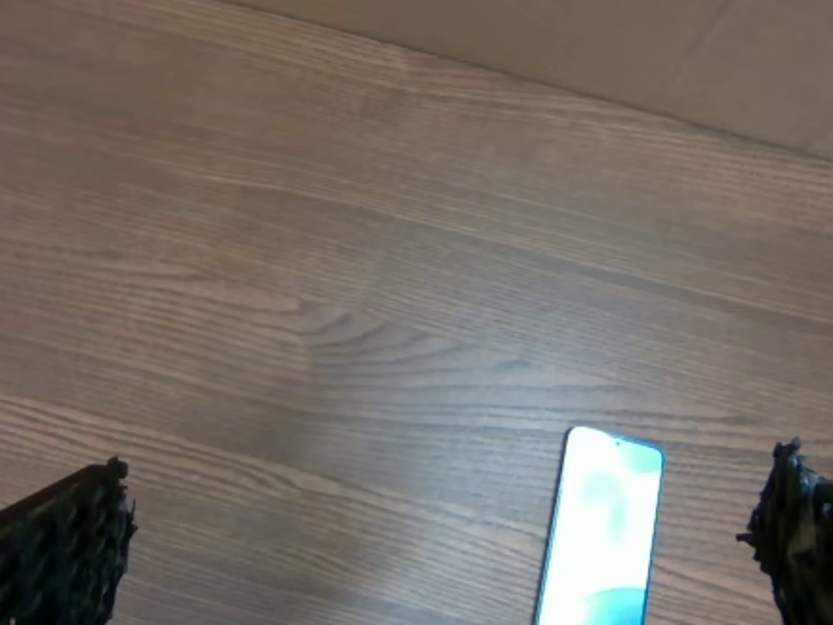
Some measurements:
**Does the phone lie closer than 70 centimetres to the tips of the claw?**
yes

